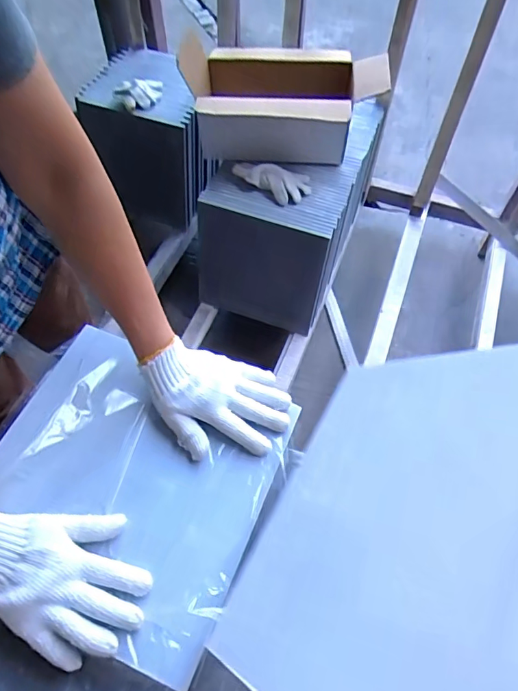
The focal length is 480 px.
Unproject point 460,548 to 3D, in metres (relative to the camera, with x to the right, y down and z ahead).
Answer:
(0.134, 0.135, 0.318)

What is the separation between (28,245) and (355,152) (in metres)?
0.799

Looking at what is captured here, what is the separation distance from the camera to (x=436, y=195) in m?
1.545

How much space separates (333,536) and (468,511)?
11.2 centimetres

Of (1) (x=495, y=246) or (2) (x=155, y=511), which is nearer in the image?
(2) (x=155, y=511)

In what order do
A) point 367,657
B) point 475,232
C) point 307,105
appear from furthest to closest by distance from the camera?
point 475,232
point 307,105
point 367,657

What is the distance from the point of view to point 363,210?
1759 mm

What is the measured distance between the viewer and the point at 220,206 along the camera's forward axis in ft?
3.510

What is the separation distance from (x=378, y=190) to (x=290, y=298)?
681mm

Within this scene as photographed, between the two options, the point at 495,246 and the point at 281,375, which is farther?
the point at 495,246

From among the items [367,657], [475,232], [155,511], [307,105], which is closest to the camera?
[367,657]

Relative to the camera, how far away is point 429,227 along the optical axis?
62.70 inches

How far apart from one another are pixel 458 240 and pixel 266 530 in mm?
1421

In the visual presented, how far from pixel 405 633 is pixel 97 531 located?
314 millimetres

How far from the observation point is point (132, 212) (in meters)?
1.550

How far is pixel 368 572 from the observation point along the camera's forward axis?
351mm

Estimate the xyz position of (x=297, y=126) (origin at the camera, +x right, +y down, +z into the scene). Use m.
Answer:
(0.082, -0.464, 1.015)

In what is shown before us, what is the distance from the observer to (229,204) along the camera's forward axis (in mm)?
1072

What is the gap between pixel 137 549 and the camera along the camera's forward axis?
1.595 feet

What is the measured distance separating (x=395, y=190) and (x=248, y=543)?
4.584 ft

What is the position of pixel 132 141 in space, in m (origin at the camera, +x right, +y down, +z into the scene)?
(-0.364, -0.587, 1.378)

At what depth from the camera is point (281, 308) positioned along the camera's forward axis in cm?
121.7

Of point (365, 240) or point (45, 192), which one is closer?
point (45, 192)
